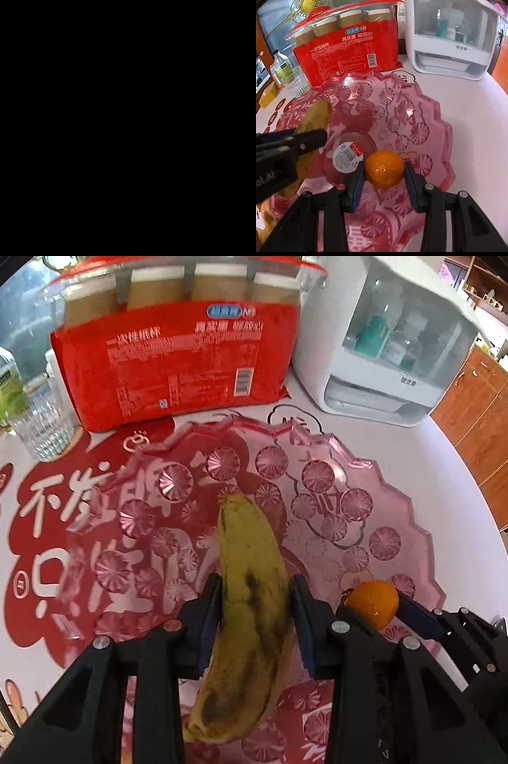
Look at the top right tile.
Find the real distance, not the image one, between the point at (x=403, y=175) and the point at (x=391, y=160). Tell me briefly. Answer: The point at (x=403, y=175) and the point at (x=391, y=160) are 0.020 m apart.
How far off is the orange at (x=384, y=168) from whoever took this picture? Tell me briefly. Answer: The camera is separated from the orange at (x=384, y=168) by 0.099 m.
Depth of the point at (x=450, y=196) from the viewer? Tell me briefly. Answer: In camera coordinates, the point at (x=450, y=196) has a depth of 0.062 m.
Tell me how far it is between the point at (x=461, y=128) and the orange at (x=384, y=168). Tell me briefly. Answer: Going straight from the point at (x=461, y=128) to the orange at (x=384, y=168) covers 0.176 m.
